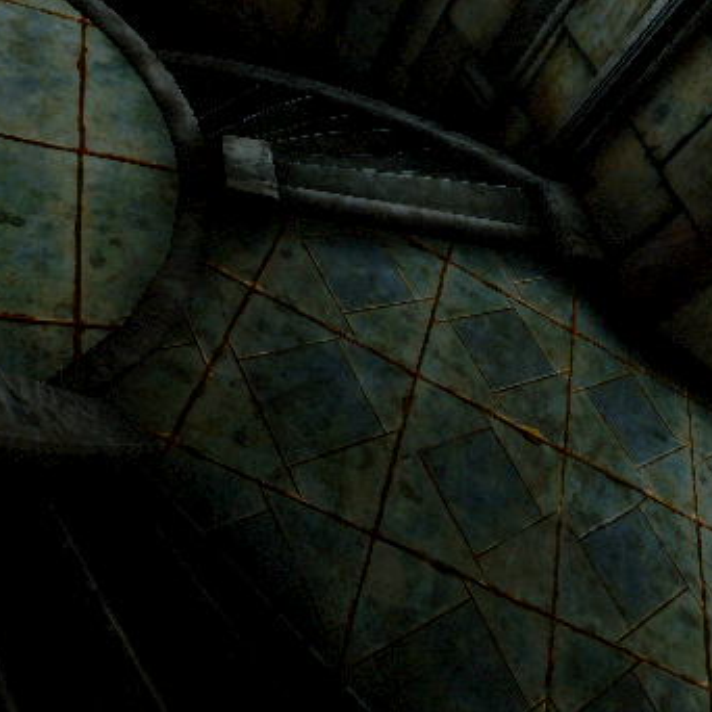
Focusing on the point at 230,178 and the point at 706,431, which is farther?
the point at 706,431

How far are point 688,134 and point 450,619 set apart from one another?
10.1 feet

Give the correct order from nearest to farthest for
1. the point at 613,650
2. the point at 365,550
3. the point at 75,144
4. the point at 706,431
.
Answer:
1. the point at 365,550
2. the point at 613,650
3. the point at 75,144
4. the point at 706,431

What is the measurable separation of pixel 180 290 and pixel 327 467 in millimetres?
1050

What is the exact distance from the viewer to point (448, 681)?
262 centimetres

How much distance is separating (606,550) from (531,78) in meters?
3.43

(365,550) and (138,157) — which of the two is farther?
(138,157)

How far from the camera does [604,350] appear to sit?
4241 millimetres

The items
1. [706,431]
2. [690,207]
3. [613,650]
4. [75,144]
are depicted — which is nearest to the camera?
[613,650]

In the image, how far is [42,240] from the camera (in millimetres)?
2942

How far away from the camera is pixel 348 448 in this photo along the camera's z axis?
302cm

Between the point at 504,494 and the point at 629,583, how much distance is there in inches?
31.3

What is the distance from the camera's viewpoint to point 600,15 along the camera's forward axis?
443cm

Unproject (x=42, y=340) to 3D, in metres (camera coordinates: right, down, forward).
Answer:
(-1.24, -0.05, 2.69)

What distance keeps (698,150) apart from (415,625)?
310 cm

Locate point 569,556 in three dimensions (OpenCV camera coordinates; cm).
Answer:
(106, 100, 322)

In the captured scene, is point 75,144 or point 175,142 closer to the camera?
point 75,144

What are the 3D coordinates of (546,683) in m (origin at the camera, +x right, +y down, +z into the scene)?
(0.82, 1.42, 2.80)

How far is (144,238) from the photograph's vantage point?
10.4 feet

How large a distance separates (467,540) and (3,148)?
2.77 metres

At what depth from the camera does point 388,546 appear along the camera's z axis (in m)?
2.84

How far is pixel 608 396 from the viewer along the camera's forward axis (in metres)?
4.01

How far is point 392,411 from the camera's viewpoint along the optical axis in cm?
325
